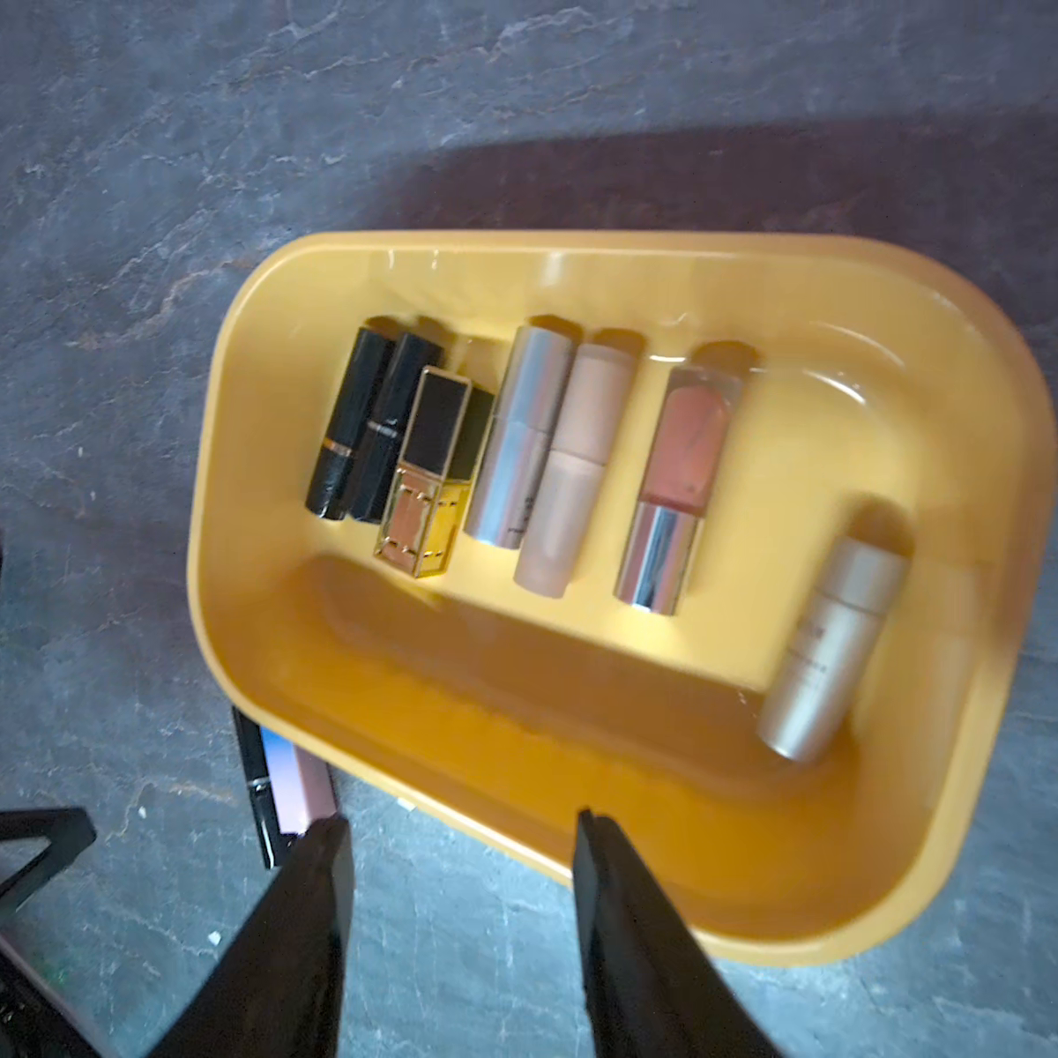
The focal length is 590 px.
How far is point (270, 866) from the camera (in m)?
0.284
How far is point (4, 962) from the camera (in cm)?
42.7
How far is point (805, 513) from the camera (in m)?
0.192
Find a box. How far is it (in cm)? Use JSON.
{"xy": [491, 733], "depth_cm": 22.5}
